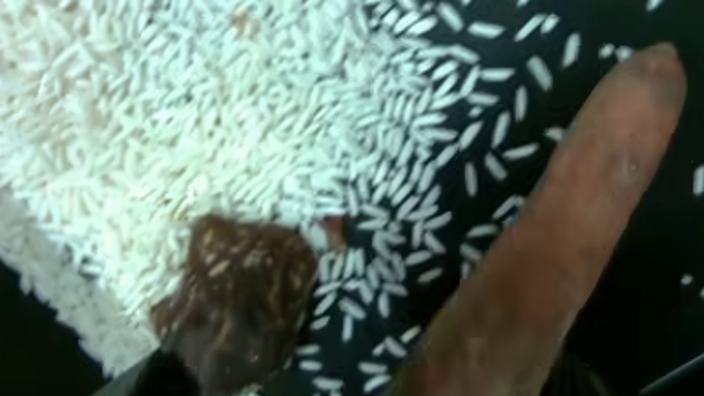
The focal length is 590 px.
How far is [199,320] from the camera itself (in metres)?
0.12

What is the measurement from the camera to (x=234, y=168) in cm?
13.2

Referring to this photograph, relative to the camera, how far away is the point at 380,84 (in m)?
0.12

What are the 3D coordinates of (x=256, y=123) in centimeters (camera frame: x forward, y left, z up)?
(12.9, 2.1, 1.6)

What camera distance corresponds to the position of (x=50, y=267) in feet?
0.47

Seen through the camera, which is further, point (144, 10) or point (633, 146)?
point (144, 10)

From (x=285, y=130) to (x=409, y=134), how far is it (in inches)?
1.06

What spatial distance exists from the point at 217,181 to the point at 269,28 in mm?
35

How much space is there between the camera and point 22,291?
14.3 centimetres

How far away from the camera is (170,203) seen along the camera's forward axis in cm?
13.5

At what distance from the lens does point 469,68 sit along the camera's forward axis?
0.12 m

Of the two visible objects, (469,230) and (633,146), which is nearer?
(633,146)

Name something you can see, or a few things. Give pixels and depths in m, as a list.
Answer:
- brown sausage-like stick (537, 280): 0.103 m

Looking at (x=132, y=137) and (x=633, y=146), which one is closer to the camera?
(x=633, y=146)

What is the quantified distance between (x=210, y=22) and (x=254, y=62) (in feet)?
0.04

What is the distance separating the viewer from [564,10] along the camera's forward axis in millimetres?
118

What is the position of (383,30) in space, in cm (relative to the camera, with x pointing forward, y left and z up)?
(12.3, -0.7, 3.5)

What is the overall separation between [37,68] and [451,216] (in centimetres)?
9.6
